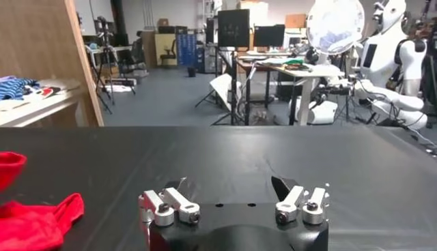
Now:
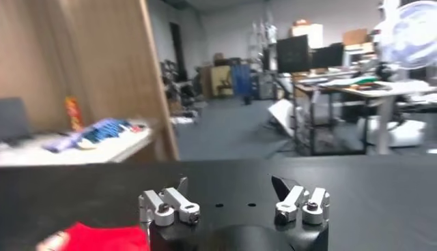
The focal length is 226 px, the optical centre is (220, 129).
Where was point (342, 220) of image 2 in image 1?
[232, 180]
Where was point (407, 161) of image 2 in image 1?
[302, 131]
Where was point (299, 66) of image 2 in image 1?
[238, 41]
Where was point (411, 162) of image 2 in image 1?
[304, 132]
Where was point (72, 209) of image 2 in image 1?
out of view
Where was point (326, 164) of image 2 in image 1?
[235, 132]
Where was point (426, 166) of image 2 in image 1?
[314, 135]
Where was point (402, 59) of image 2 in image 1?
[323, 45]
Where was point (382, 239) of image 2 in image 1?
[259, 195]
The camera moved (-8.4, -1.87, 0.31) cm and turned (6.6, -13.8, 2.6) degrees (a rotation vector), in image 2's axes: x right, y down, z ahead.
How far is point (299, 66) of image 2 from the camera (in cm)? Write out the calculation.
In image 1: (238, 41)
Lens distortion: small
Corrected for the turn = (238, 41) rotated by (-6.6, 13.8, -2.6) degrees = (290, 65)
Parallax in x = 290 - 299 = -9 px, too small to triangulate
Estimated depth ≈ 213.2 cm
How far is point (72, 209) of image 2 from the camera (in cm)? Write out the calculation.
In image 1: out of view, so can't triangulate
Estimated depth ≈ 57.5 cm
